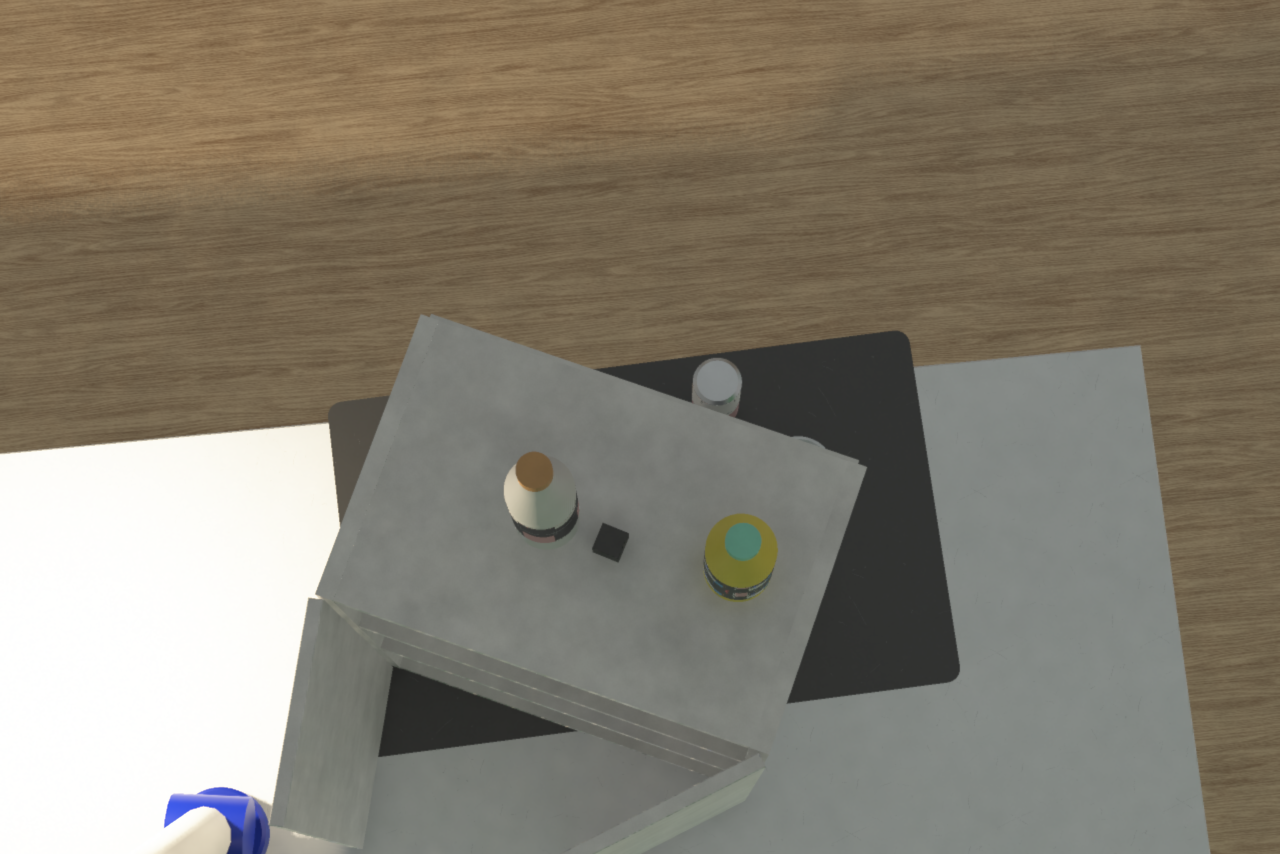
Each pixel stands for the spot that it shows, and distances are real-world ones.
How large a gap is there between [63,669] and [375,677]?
1.281 ft

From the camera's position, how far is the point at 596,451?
225.5 centimetres

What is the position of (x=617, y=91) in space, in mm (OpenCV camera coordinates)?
(-32, -477, 3582)

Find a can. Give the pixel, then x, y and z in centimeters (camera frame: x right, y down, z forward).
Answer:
(717, 386), at (8.4, -4.4, 273.0)

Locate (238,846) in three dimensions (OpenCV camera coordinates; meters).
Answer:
(-0.422, 0.440, 2.647)

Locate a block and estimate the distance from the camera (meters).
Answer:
(610, 542), 2.214 meters

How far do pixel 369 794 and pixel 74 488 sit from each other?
1.599 ft

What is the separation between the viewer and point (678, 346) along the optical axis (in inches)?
138.14

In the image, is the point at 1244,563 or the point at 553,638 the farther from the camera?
the point at 1244,563

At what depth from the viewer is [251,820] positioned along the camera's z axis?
2696 mm

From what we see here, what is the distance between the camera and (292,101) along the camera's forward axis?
3.584 metres

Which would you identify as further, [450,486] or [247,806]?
[247,806]

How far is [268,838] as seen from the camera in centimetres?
276.1

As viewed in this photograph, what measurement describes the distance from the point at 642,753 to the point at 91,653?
2.051ft

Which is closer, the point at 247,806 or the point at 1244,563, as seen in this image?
the point at 247,806

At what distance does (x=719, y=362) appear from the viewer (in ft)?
8.974

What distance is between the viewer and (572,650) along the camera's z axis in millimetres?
2220

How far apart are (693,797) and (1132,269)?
5.162ft

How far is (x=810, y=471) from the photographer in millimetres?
2250
